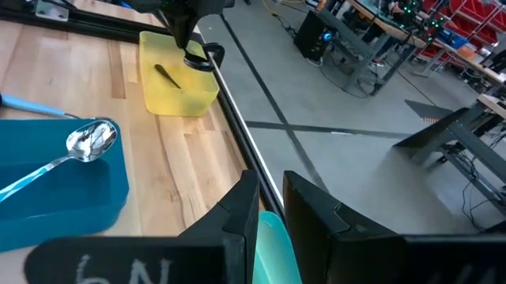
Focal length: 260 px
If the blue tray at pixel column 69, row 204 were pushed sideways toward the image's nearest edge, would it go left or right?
left
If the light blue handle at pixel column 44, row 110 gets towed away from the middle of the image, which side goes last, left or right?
right
